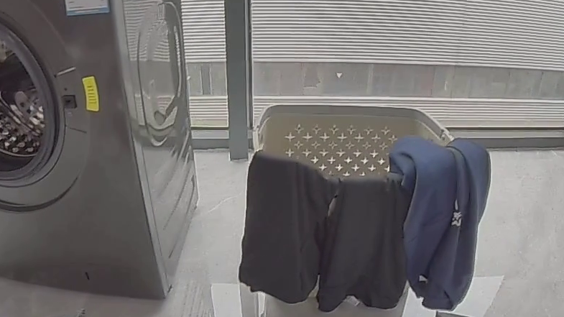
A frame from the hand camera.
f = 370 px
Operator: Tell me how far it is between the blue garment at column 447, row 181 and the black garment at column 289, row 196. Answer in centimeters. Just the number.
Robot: 26.1
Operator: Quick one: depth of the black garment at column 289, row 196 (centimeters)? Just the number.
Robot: 60.2
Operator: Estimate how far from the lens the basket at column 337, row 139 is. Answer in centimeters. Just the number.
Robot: 85.0
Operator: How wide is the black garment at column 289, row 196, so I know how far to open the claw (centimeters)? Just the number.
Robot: 13.9
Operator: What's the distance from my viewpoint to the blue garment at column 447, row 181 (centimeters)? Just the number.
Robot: 56.4
